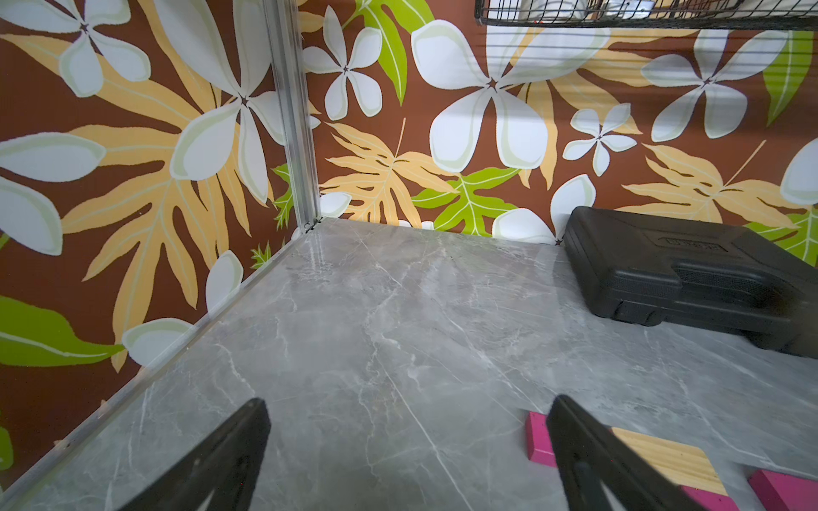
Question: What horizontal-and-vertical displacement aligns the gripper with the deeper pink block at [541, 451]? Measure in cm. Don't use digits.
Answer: Right by nine centimetres, down by twelve centimetres.

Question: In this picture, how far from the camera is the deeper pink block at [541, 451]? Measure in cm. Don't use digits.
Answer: Twenty centimetres.

